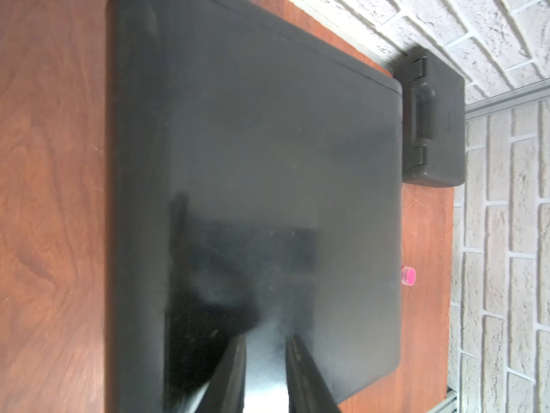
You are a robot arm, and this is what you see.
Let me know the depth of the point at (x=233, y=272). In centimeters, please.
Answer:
9.4 cm from the camera.
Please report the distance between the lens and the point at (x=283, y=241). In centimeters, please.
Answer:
The depth is 11.1 cm.
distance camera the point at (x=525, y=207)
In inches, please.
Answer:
The camera is 22.3 in from the point at (x=525, y=207).
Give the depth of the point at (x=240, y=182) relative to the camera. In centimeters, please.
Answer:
It's 10.0 cm away.
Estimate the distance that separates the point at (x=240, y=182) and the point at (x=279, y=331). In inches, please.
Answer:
It comes to 2.6 in.
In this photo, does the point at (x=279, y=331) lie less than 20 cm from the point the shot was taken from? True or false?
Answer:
True.
